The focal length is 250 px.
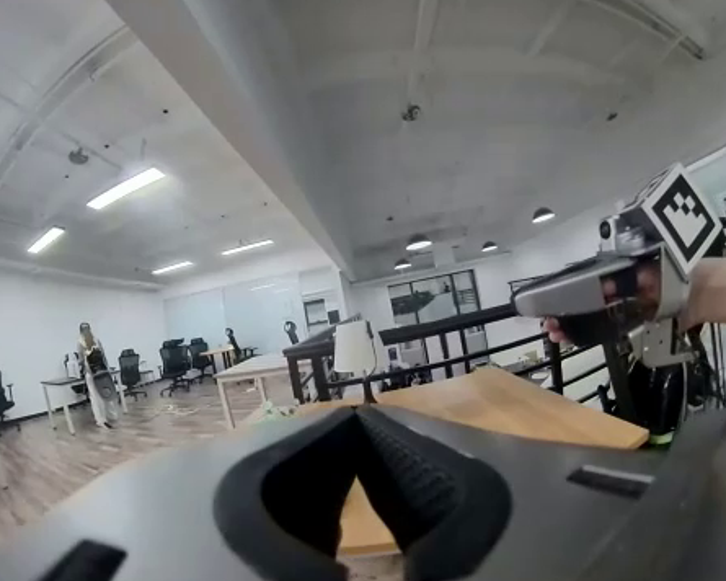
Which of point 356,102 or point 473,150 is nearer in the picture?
point 356,102

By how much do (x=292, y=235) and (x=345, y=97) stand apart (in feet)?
12.717

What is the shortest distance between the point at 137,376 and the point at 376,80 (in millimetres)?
6436

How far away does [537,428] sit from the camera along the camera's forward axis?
0.535m

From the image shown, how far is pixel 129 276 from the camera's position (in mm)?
4237

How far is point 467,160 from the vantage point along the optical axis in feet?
13.413

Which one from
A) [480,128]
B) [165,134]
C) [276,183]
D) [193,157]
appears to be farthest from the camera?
[480,128]

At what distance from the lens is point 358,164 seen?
3.683 m

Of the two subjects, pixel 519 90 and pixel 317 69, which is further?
pixel 519 90

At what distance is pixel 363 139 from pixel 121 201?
3.905m

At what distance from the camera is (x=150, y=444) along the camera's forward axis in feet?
6.179

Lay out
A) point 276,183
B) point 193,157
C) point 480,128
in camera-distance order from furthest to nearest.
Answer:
1. point 480,128
2. point 193,157
3. point 276,183

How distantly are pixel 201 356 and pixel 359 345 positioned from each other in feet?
19.164

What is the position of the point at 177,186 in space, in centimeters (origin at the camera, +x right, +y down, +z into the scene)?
(-285.3, -161.2, 303.2)

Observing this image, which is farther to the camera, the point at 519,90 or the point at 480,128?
the point at 480,128

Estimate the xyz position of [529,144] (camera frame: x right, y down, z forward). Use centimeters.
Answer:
(307.0, -262.6, 365.9)

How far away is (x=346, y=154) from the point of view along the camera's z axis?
3.376 metres

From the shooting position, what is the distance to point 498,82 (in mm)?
2269

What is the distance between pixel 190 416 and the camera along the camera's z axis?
279.8 centimetres

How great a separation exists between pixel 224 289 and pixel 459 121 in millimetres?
5899

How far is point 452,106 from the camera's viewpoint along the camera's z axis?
8.833 ft

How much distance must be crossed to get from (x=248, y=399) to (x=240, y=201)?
11.498ft

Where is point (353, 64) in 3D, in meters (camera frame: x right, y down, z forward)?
(-0.057, -2.198, 1.882)
